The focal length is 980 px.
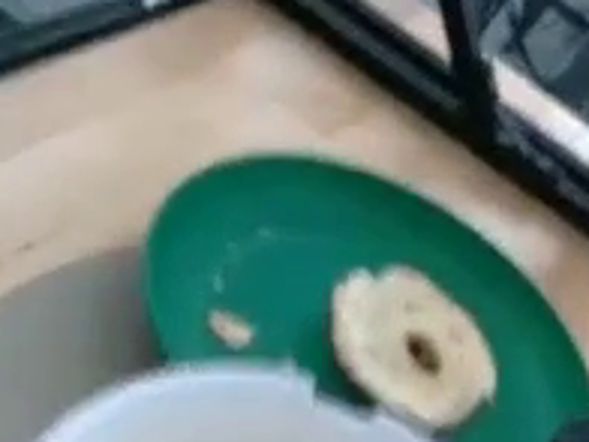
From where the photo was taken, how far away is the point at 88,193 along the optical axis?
0.554m

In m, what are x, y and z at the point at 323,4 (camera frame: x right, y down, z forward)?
(0.028, -0.178, 0.833)

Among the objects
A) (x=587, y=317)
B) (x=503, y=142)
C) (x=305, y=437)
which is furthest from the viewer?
(x=503, y=142)

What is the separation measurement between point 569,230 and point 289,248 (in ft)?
0.983

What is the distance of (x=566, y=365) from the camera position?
0.545 metres

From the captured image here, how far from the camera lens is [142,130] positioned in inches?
24.42

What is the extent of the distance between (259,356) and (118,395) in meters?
0.174

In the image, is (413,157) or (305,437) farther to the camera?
(413,157)

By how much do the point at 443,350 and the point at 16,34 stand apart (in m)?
0.323

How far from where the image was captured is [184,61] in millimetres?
705

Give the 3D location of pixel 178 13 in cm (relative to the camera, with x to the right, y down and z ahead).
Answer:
(-7.9, -15.0, 75.5)

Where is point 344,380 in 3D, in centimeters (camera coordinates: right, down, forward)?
(2.6, 8.1, 49.2)

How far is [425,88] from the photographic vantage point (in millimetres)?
796

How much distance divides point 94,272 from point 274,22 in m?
0.372

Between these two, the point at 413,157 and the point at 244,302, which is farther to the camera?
the point at 413,157

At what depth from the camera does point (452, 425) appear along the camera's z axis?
486 millimetres

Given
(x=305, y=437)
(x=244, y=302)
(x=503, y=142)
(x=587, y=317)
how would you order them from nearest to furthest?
(x=305, y=437), (x=244, y=302), (x=587, y=317), (x=503, y=142)

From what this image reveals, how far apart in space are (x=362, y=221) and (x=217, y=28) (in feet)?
0.811

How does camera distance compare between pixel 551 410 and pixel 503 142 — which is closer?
pixel 551 410

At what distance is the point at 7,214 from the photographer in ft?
1.694

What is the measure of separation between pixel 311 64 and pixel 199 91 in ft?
0.426

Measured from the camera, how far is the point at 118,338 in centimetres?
47.7

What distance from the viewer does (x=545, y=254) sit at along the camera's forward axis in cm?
71.3
